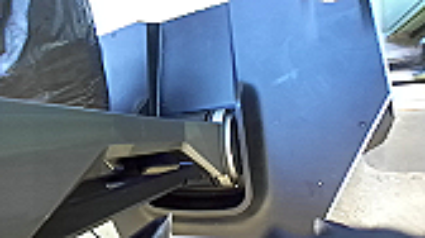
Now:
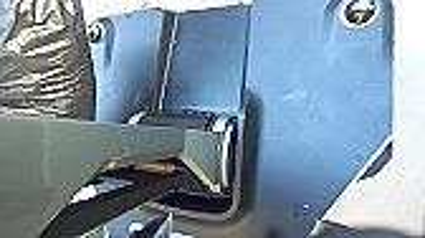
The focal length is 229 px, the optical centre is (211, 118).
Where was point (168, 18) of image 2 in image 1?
[151, 30]
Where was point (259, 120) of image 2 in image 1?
[256, 107]
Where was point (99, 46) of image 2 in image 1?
hidden
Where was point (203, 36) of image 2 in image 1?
[188, 39]
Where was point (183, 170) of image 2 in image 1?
[188, 164]
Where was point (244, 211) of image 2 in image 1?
[259, 200]
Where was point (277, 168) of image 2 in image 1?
[283, 151]
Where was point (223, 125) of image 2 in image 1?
[222, 117]
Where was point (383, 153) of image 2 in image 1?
[383, 116]
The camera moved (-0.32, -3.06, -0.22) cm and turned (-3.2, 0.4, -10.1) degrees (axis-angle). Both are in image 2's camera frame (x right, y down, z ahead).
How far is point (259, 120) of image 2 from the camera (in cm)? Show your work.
Same point in image 1: (256, 107)
Lens distortion: small
Corrected for the turn = (256, 107) rotated by (3.2, -0.4, 10.1) degrees = (257, 102)
Parallax in y = 102 − 120 = -18 px
Pixels from centre = 102 − 118 = -16 px
Depth = (focal length × move down − pixels from centre × move ahead) / parallax = (229 × (-3.06) − (-16) × (-0.22)) / (-18) = (-700.74 − 3.52) / (-18) = -704.26 / (-18) = 39.1 cm
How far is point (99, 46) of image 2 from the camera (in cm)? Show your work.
Same point in image 1: hidden, so can't triangulate
Depth by eye ≈ 53.6 cm
